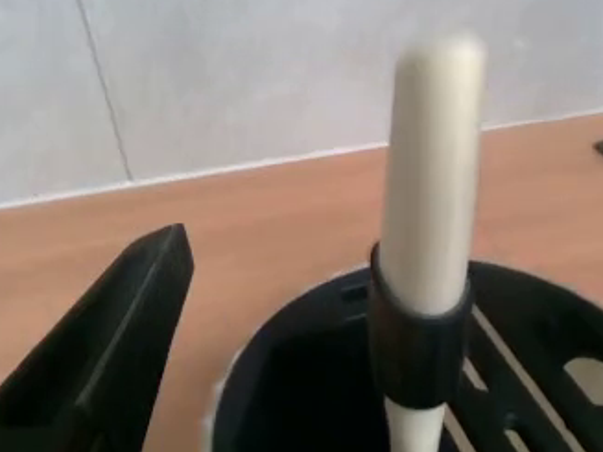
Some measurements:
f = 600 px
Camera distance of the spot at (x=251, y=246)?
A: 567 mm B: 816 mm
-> A
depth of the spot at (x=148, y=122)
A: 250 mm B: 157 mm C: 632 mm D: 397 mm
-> C
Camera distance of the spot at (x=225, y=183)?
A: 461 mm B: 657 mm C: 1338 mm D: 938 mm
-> B
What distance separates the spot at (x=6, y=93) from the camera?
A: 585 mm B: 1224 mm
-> A
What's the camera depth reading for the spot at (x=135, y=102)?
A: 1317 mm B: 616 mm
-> B
